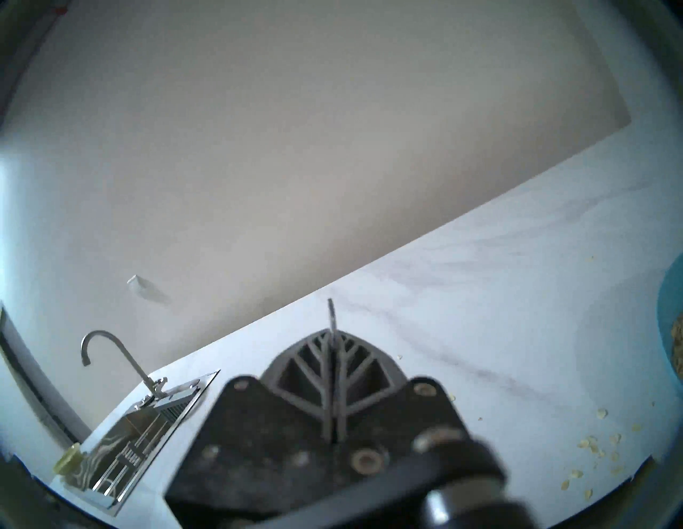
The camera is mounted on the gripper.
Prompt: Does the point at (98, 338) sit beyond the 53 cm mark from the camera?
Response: yep

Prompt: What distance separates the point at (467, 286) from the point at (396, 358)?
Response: 16.6 cm

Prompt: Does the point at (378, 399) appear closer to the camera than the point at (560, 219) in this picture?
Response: yep

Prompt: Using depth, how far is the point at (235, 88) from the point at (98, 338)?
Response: 138.6 cm

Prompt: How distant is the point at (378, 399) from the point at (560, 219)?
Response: 50.5 cm

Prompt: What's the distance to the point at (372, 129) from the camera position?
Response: 79.1 cm

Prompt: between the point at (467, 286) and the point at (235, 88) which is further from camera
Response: the point at (235, 88)

